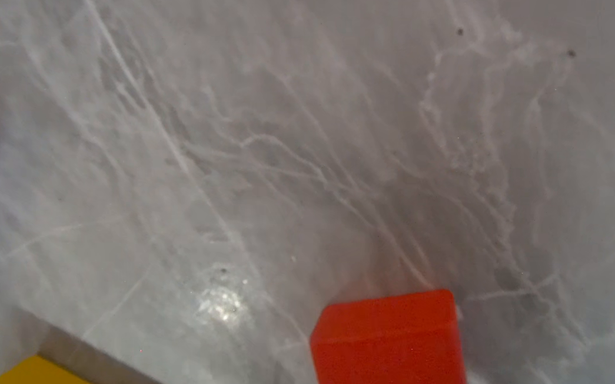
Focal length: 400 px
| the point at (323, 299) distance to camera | 9.3 cm |
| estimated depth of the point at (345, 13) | 7.8 cm |
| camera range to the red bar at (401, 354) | 7.5 cm |
